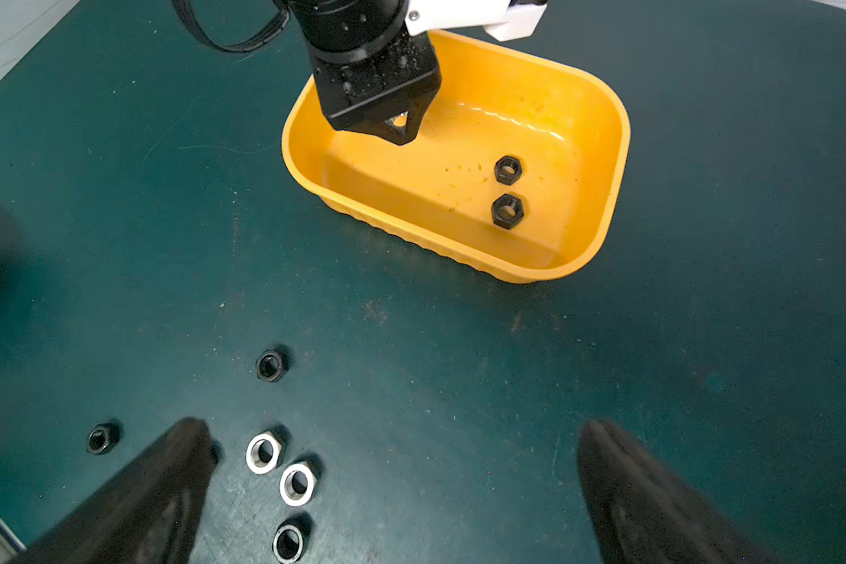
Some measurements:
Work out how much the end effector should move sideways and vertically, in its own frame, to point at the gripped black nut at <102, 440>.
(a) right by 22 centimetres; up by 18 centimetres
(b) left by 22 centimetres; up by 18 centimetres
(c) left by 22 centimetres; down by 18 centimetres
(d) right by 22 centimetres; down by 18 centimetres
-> (c)
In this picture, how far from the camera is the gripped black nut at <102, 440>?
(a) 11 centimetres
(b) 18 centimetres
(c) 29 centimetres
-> (c)
